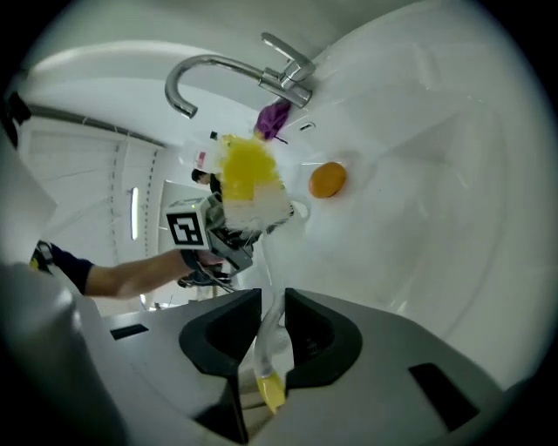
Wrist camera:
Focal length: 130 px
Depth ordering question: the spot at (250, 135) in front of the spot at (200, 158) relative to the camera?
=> yes
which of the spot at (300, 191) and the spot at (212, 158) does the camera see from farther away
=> the spot at (212, 158)
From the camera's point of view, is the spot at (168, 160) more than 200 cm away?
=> yes
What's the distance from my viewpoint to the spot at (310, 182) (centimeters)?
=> 29.2 cm
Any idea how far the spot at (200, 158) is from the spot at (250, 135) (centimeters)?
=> 84.9 cm
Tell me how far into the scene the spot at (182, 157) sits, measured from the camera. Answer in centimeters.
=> 110.1 cm
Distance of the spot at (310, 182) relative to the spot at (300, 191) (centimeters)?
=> 11.5 cm
